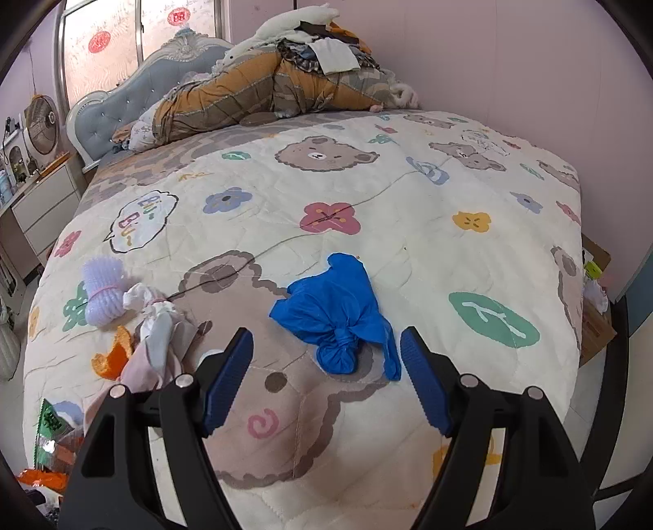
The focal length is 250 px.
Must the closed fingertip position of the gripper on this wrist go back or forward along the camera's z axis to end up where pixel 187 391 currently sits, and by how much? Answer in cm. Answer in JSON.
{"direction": "back", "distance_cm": 6.4}

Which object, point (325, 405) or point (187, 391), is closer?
point (187, 391)

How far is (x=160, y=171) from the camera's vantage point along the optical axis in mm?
602

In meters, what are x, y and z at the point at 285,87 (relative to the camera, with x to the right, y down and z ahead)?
(-0.193, -0.812, 0.924)

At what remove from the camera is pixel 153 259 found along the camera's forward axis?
275 mm

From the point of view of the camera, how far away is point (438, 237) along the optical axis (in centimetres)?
28.8

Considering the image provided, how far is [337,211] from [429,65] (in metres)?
1.445

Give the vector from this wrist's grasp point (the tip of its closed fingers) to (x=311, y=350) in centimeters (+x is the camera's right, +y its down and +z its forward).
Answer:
(-1.4, 2.9, 5.7)

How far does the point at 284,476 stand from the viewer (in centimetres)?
11.5

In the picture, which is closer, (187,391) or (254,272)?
(187,391)

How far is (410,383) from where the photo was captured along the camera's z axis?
16.2 cm

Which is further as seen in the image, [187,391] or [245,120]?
[245,120]

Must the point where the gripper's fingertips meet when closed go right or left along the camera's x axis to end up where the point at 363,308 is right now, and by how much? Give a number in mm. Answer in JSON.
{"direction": "right", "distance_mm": 25}

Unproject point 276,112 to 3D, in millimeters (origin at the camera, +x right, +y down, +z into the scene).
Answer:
(-242, -719, 1011)

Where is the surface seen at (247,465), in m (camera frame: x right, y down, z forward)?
(-0.053, 0.132, 0.119)

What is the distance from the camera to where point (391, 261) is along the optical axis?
25.9 cm

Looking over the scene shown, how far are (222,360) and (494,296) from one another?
0.250 meters

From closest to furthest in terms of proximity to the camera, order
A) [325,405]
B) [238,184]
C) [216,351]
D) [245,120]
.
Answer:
[325,405] < [216,351] < [238,184] < [245,120]

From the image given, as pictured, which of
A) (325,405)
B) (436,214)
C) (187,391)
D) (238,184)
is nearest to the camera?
(187,391)

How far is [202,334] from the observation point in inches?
7.77

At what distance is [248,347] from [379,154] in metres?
0.506

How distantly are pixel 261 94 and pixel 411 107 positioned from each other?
851 millimetres

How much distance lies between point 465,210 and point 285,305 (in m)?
0.310

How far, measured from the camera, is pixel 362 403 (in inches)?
6.03

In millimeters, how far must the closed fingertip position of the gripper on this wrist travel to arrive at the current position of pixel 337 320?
50

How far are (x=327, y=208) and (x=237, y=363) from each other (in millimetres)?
276

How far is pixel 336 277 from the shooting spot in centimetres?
20.5
